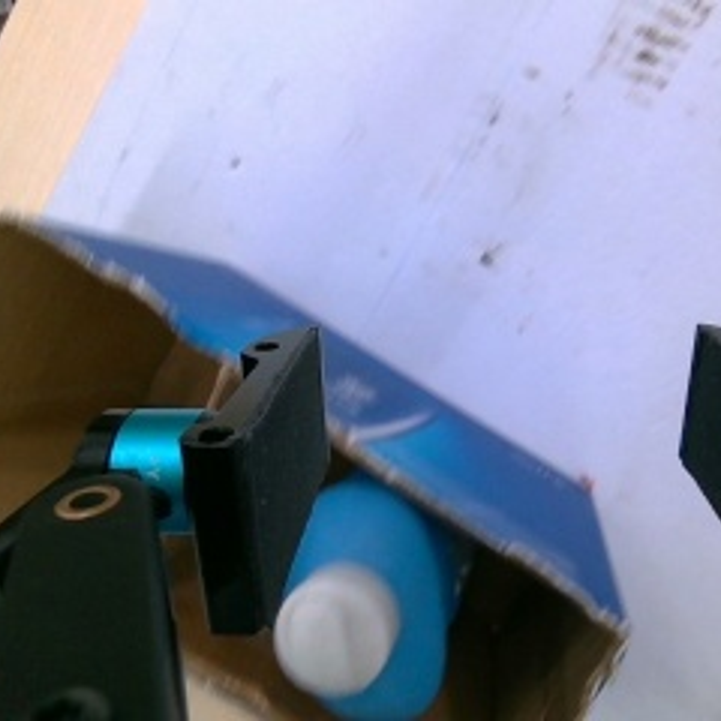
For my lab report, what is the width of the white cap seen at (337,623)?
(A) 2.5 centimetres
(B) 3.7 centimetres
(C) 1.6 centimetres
(B) 3.7 centimetres
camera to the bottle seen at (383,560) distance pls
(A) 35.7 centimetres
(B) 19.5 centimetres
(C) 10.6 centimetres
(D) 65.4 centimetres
(B) 19.5 centimetres
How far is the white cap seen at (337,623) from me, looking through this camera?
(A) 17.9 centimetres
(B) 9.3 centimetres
(A) 17.9 centimetres
